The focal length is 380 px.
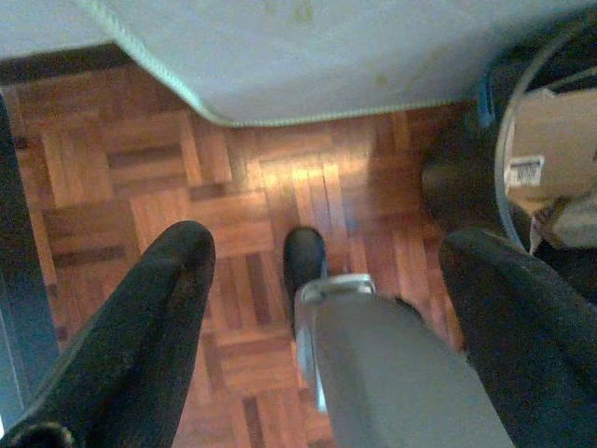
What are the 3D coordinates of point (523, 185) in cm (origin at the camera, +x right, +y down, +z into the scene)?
(30.8, -5.1, 52.9)

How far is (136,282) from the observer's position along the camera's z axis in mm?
70

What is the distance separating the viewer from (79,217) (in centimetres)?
63.3

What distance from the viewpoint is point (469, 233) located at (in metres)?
0.10

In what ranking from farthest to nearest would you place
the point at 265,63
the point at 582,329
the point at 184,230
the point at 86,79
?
the point at 86,79, the point at 265,63, the point at 184,230, the point at 582,329

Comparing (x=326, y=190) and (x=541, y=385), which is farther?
(x=326, y=190)

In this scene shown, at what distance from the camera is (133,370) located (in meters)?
0.06

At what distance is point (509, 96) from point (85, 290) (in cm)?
66.8

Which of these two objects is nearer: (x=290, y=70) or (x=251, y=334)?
(x=290, y=70)

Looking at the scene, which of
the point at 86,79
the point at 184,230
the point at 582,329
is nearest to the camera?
the point at 582,329

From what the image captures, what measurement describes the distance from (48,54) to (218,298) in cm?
44.1

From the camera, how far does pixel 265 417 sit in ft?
2.18

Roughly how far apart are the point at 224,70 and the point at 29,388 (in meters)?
0.57

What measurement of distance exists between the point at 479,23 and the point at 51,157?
63.5cm

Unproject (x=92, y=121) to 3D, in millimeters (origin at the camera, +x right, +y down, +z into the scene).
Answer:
(-336, -162, 619)

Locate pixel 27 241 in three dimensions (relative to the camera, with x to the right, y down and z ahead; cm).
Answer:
(-44.4, 3.1, 62.2)

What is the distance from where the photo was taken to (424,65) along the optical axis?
1.415ft

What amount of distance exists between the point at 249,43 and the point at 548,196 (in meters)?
0.47

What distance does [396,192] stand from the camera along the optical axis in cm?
63.8

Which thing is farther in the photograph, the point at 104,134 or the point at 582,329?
the point at 104,134

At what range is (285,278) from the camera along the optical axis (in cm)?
62.8

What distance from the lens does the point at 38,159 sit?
2.046ft

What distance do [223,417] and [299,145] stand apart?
484 mm
